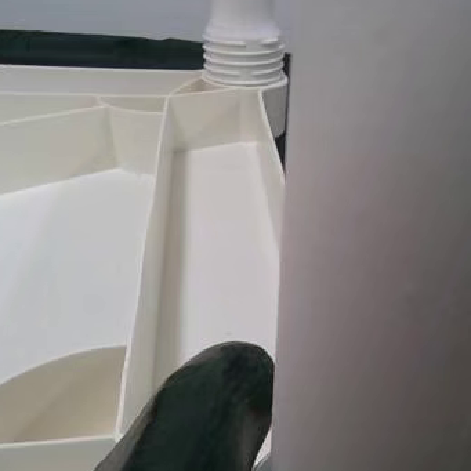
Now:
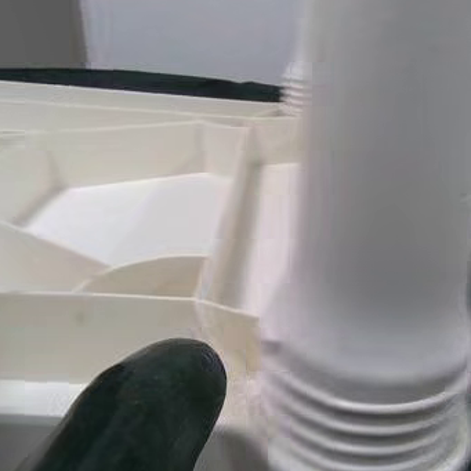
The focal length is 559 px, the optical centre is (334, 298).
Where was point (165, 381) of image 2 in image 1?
on the gripper
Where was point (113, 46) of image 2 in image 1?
out of view
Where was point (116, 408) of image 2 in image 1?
on the gripper
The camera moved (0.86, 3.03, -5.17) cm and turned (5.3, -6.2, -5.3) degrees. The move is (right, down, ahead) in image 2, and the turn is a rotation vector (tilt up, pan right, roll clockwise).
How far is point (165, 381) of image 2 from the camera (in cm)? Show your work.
In image 1: it moves with the camera, so can't triangulate
Depth by eye ≈ 7.9 cm
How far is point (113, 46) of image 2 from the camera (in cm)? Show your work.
In image 1: out of view, so can't triangulate
Depth by eye ≈ 57.7 cm
